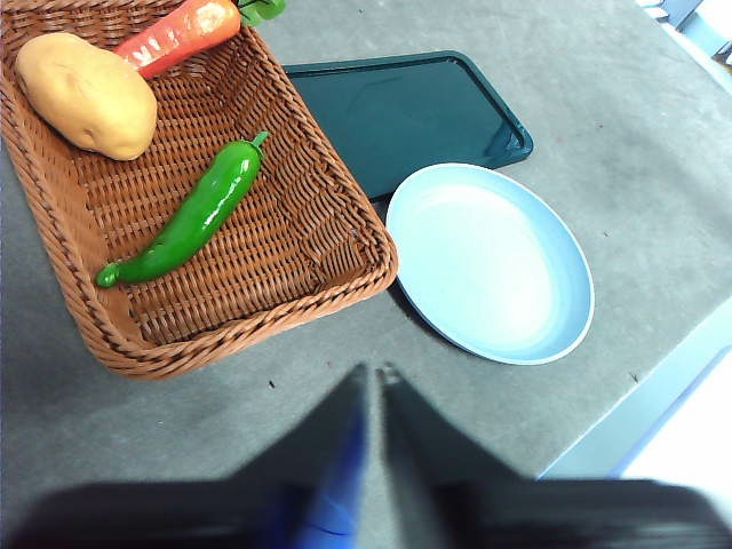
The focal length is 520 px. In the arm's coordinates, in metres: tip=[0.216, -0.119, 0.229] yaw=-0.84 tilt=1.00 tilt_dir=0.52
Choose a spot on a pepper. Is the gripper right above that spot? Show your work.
Pepper: pixel (189, 215)
Spot straight below the gripper: (258, 540)
Error right in the picture: about -0.074 m
Error up in the picture: about 0.184 m
Picture right, in the arm's axes = (cos(yaw), sin(yaw)) = (cos(-0.84), sin(-0.84)) = (0.667, -0.745)
Picture up, in the arm's axes = (-sin(yaw), cos(yaw)) = (0.745, 0.667)
Move = error right * picture right + error up * picture up = -0.074 * (0.667, -0.745) + 0.184 * (0.745, 0.667) = (0.088, 0.178) m
Goal = tip + move = (0.216, -0.119) + (0.088, 0.178) = (0.304, 0.059) m
Distance to move = sqrt(0.088^2 + 0.178^2) = 0.199 m
Lined up (within 0.02 m)? 0.199 >= 0.02, so no
